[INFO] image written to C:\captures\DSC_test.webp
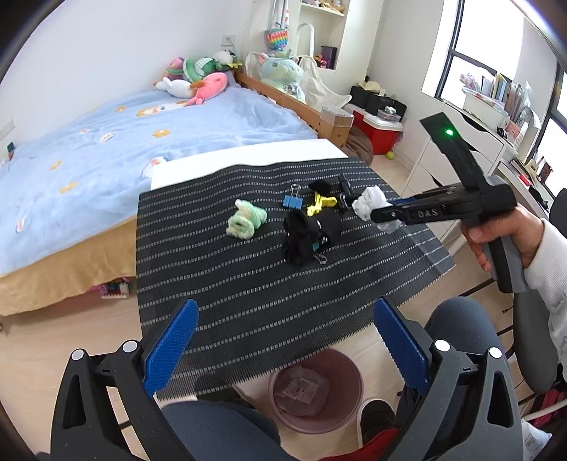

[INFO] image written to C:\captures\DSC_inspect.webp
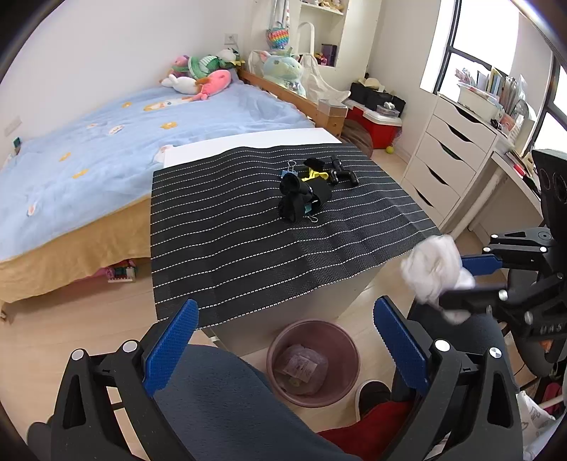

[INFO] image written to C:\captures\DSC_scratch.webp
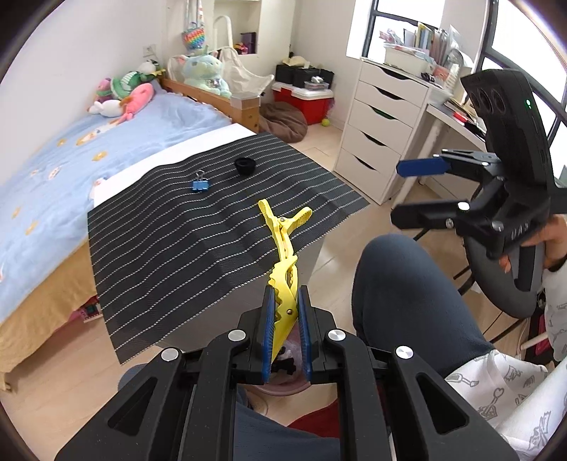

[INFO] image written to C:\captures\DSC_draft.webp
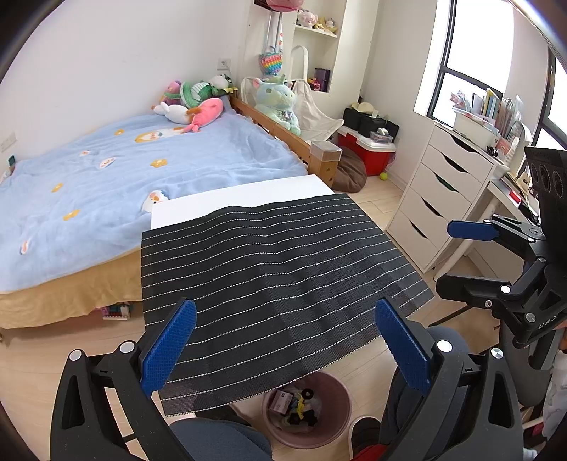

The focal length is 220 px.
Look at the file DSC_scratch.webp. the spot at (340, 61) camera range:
122.4 centimeters
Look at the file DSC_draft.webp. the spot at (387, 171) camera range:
164.8 centimeters
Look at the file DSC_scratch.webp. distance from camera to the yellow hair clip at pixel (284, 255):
13.3 centimeters
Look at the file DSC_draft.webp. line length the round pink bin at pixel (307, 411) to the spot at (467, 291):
62.4 centimeters
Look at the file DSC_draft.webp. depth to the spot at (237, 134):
82.4 centimeters
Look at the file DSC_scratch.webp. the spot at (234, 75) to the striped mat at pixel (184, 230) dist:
141.6 centimeters
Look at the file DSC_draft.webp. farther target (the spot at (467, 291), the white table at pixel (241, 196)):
The white table at pixel (241, 196)
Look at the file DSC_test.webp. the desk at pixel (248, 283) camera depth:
21.9 centimeters
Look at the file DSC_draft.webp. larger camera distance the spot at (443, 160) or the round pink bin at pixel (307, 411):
The spot at (443, 160)
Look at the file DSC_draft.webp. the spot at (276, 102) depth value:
101.9 centimeters
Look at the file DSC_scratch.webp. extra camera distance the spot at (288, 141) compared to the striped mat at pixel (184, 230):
109.0 centimeters
